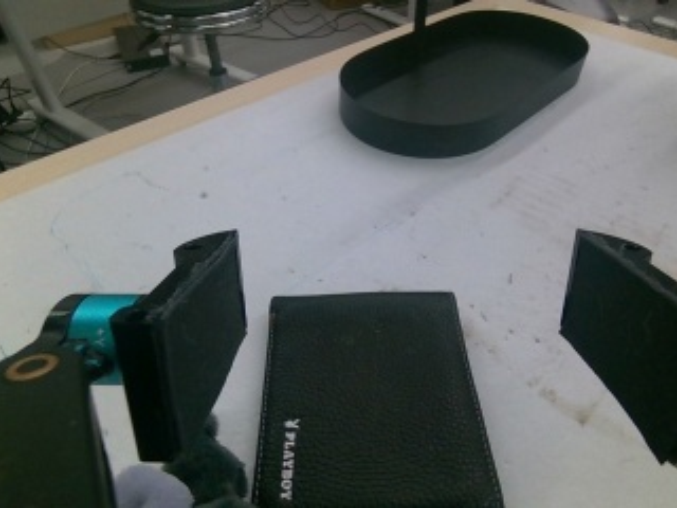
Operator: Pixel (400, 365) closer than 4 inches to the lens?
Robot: nope
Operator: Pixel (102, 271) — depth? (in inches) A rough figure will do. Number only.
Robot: 11
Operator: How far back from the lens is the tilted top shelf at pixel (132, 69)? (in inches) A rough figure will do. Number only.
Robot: not found
